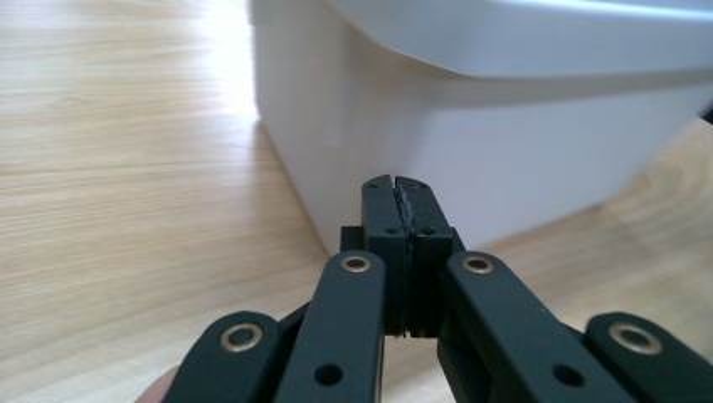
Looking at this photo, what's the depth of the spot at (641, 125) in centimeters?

19.3 centimetres

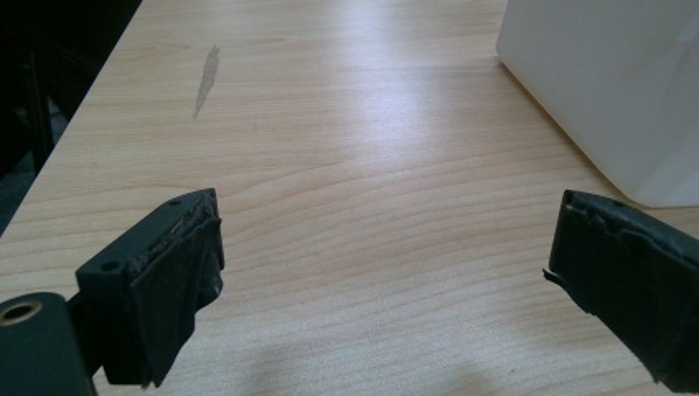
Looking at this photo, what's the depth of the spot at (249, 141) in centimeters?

19.6 centimetres

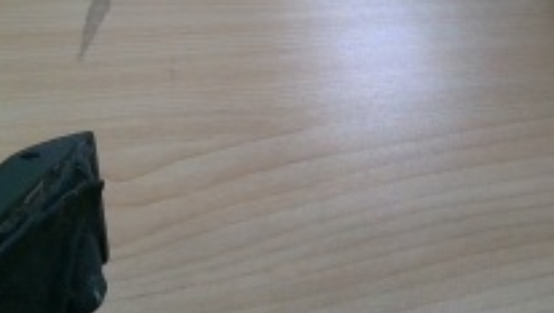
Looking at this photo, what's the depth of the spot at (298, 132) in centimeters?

19.1 centimetres

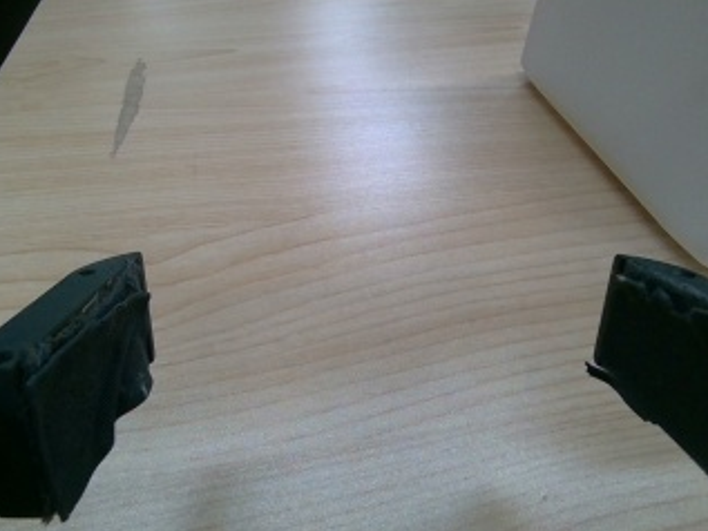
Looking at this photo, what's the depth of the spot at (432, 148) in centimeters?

21.9 centimetres

